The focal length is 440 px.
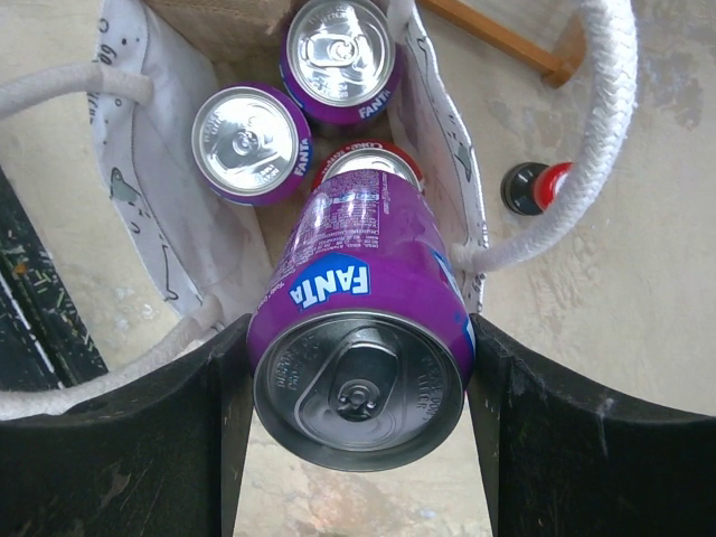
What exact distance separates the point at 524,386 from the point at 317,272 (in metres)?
0.057

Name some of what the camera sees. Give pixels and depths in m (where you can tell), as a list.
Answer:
- red can (369,165)
- purple Fanta can (364,280): 0.112 m

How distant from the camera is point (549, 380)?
88mm

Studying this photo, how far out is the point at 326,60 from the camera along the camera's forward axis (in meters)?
0.218

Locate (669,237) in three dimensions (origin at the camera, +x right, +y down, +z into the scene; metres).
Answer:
(0.255, -0.031, 0.365)

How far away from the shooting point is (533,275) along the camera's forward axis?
0.365 metres

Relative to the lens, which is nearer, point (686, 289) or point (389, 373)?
point (389, 373)

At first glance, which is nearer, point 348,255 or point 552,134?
point 348,255

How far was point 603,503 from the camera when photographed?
63 mm

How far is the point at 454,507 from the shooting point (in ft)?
1.331

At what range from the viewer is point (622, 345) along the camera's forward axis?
38.2cm

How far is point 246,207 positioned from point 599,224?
0.926 feet

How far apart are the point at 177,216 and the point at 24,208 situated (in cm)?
19.0

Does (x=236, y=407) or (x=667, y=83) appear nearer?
(x=236, y=407)

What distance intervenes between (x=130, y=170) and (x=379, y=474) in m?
0.321

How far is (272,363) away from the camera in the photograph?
4.41 inches

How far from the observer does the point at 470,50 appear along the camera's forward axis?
0.328 m

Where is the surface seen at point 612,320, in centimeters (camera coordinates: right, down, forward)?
(21.4, 4.0, 37.7)
